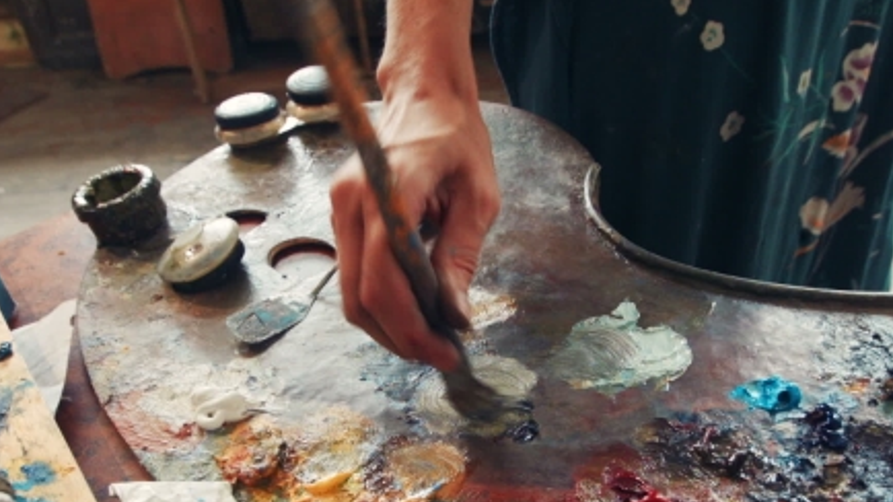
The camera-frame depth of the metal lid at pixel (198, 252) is 64.7cm.
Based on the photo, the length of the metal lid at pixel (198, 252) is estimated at 6.0cm.
